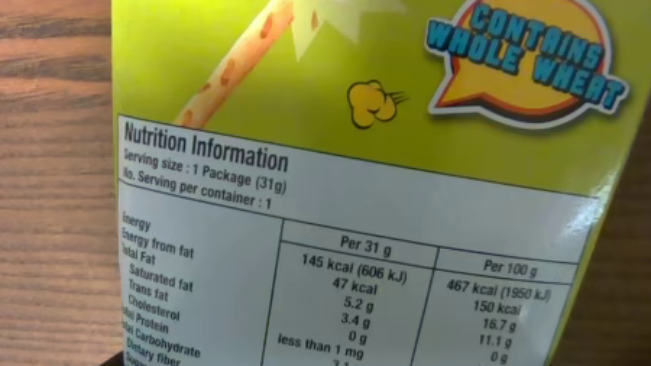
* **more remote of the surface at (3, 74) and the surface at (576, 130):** The surface at (3, 74).
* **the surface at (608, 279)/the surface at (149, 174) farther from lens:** The surface at (608, 279).
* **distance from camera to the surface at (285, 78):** 6.5cm.
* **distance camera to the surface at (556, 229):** 6.4cm.
